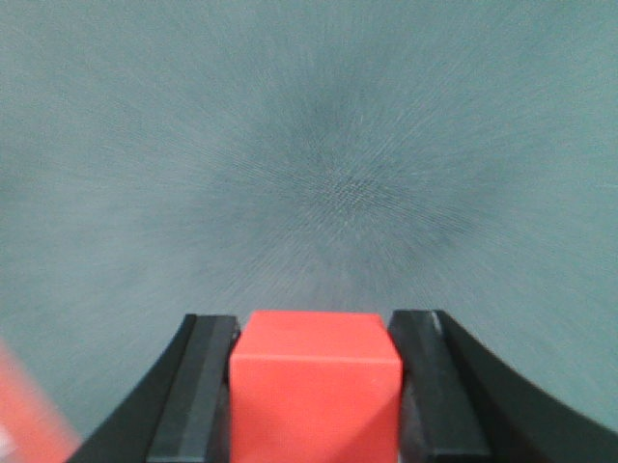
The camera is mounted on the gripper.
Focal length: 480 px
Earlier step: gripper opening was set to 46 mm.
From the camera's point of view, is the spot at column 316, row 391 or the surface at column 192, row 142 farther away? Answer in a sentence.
That would be the surface at column 192, row 142.
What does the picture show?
A dark gripper holds a red, block-like object above a blurry grey-green surface, with another reddish item partly visible at the lower left.
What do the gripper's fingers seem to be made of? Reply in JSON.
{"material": "plastic"}
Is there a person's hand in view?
No, none is visible.
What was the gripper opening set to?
The gripper opening was set to 46 mm.
